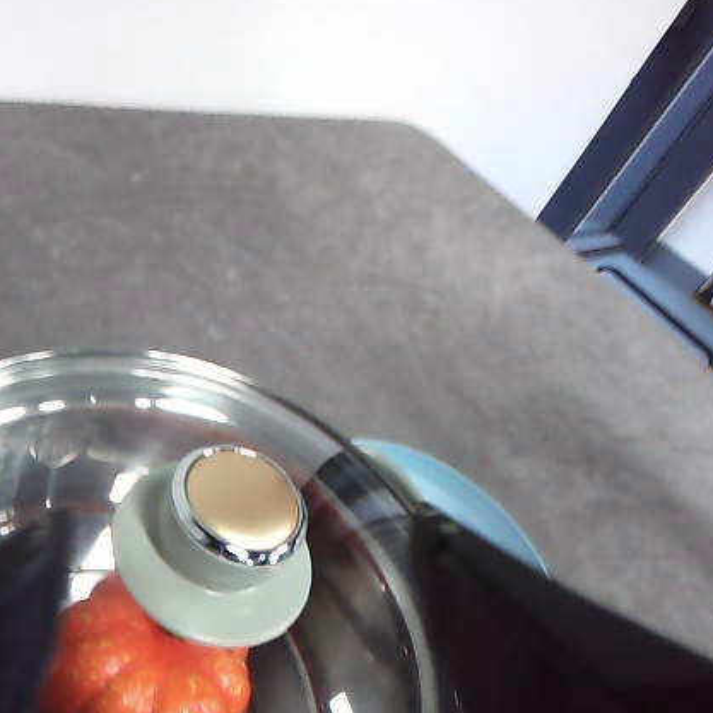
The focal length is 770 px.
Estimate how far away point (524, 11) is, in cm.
110.1
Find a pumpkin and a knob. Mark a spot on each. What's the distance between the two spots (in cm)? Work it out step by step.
Pumpkin: at (147, 689), depth ≈ 27.7 cm
Knob: at (231, 536), depth ≈ 22.9 cm
Offset across the image ≈ 7.1 cm
Depth offset = 27.7 − 22.9 = 4.8 cm
Straight-line distance = √(offset across the image² + depth offset²) = √(7.1² + 4.8²) = 8.6 cm
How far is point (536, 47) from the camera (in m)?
1.17
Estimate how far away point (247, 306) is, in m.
0.66
